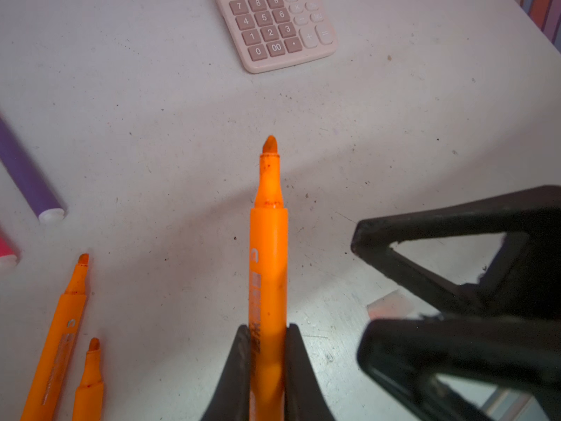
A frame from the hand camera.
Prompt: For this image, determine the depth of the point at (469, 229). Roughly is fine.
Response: 96 mm

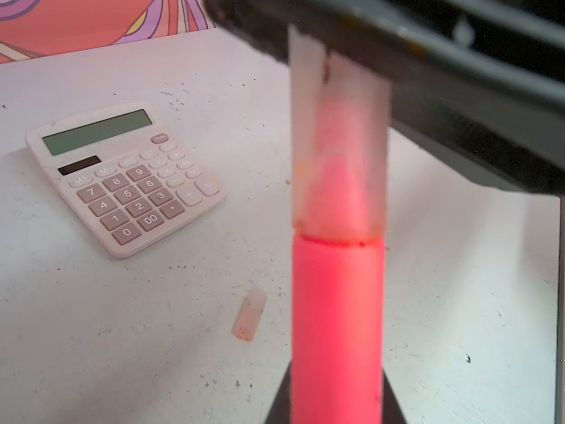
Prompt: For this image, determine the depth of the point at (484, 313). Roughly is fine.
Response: 336 mm

